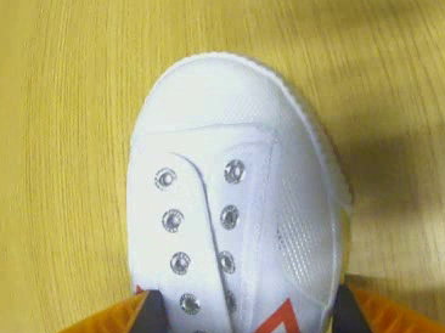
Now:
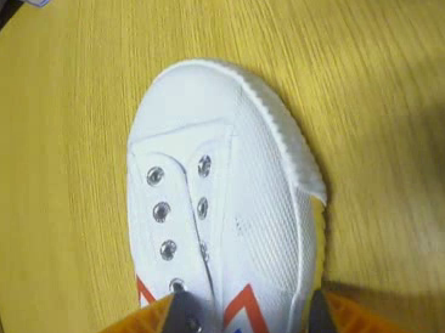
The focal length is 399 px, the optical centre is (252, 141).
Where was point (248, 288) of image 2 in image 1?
[287, 304]
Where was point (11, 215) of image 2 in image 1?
out of view
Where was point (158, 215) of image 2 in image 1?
[168, 223]
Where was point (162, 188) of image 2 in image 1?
[173, 193]
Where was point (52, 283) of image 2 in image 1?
out of view
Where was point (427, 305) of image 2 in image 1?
[430, 306]
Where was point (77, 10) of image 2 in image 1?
out of view
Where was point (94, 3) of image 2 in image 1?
out of view
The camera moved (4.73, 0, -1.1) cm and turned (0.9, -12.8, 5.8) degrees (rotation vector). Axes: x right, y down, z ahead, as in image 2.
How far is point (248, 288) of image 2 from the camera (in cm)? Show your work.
Match in image 1: (287, 304)
Lens distortion: too large to triangulate
Depth by eye ≈ 13.5 cm
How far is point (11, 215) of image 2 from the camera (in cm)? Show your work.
Match in image 1: out of view, so can't triangulate
Depth by eye ≈ 35.8 cm
